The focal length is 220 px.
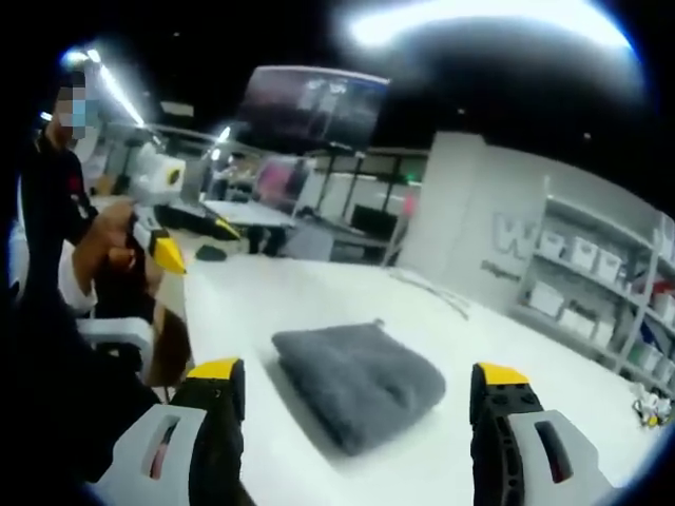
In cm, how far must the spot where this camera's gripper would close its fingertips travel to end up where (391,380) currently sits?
14.3

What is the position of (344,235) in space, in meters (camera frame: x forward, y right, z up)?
(2.553, -0.078, 0.312)

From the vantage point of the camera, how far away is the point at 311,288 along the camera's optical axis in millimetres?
611

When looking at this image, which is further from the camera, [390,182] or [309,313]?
[390,182]

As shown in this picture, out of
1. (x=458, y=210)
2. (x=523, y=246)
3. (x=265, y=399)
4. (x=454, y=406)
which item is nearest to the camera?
(x=265, y=399)

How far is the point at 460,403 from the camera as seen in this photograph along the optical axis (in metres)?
0.283

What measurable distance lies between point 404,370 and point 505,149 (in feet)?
10.700

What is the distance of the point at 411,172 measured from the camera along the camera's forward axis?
146.65 inches

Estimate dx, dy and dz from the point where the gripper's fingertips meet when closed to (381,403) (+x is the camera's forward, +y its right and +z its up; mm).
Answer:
(75, 20, -93)

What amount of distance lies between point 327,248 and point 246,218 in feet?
6.146

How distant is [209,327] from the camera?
0.297 m

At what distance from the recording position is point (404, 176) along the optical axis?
384.3 cm

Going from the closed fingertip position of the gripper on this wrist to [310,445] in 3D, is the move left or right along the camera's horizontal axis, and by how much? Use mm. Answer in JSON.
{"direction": "left", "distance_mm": 53}

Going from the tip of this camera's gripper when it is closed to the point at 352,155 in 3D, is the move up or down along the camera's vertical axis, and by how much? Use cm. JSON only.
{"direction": "up", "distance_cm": 43.7}

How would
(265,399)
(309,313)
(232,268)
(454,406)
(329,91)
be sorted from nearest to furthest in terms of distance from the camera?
(265,399) → (454,406) → (309,313) → (232,268) → (329,91)

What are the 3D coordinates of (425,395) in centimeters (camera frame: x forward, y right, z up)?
(22.6, 9.0, -16.1)

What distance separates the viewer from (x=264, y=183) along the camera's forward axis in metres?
0.867

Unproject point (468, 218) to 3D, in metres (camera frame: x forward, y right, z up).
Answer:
(2.601, 1.529, 0.576)

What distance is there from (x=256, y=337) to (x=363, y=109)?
79.2 centimetres

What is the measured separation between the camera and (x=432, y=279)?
2789 mm

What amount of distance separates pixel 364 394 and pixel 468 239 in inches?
112.24

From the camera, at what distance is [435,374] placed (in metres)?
0.257

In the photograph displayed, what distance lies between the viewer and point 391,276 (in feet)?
3.416

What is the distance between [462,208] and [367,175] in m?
2.409

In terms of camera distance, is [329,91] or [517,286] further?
[517,286]

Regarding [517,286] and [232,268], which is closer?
[232,268]

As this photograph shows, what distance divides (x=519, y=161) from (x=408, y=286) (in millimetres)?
2662
